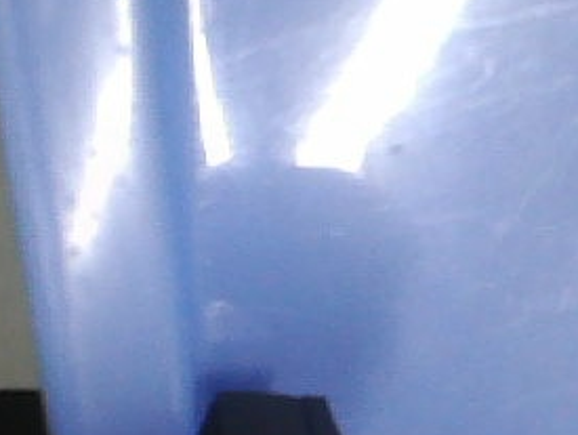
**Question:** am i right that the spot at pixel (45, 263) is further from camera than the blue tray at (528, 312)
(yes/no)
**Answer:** No

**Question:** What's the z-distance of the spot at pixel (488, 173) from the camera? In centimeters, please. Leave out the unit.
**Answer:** 14.7

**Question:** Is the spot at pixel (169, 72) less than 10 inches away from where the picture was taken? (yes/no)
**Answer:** Yes

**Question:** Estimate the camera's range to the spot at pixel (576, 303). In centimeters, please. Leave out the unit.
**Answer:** 15.5

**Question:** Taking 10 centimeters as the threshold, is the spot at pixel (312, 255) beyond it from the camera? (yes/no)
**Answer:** Yes

